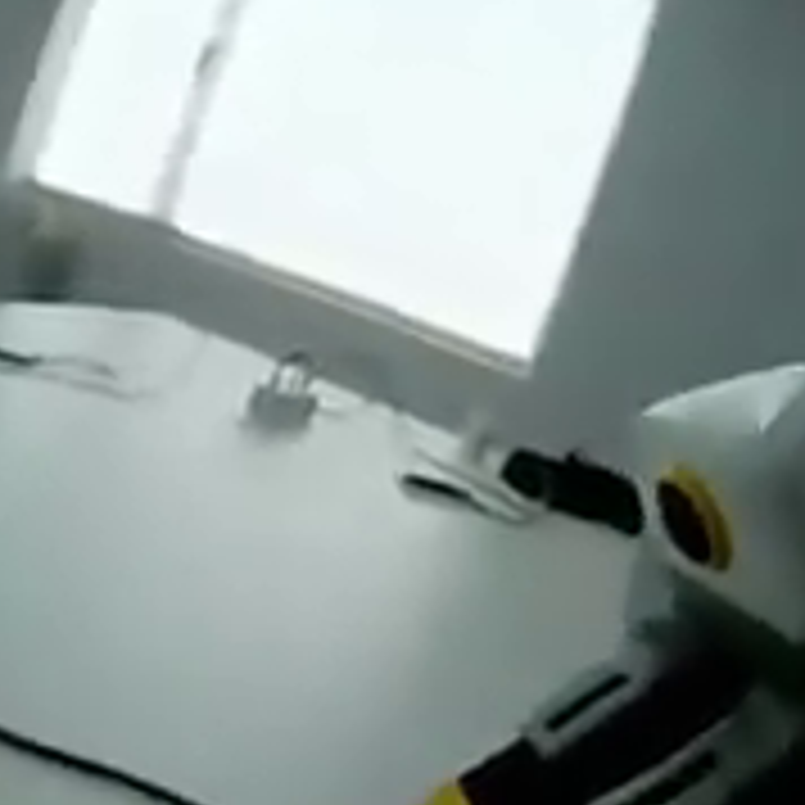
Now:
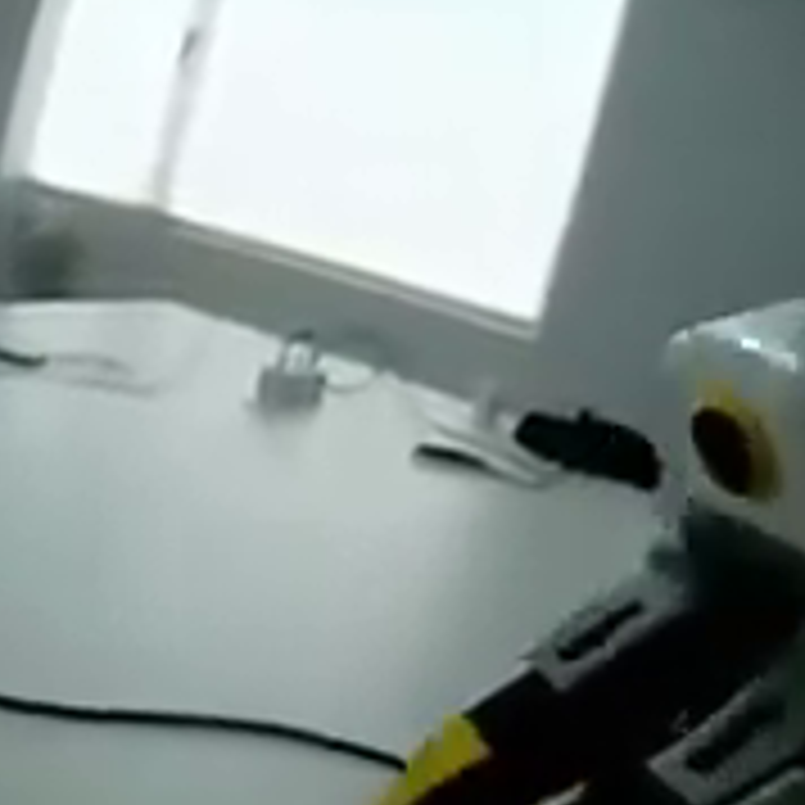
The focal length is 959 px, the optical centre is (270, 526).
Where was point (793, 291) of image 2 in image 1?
[781, 356]
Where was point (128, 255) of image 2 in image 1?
[128, 264]
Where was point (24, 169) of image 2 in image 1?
[31, 170]
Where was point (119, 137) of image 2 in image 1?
[129, 146]
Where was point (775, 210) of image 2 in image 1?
[776, 266]
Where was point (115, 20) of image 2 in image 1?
[133, 29]
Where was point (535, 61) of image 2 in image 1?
[548, 101]
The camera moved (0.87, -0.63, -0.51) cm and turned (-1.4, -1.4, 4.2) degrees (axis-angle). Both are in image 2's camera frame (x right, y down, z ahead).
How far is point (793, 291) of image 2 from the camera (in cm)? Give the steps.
Match in image 1: (781, 356)
Lens distortion: too large to triangulate
Depth by eye ≈ 201.3 cm
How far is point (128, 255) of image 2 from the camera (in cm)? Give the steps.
Match in image 1: (128, 264)
Lens distortion: too large to triangulate
Depth by eye ≈ 283.1 cm
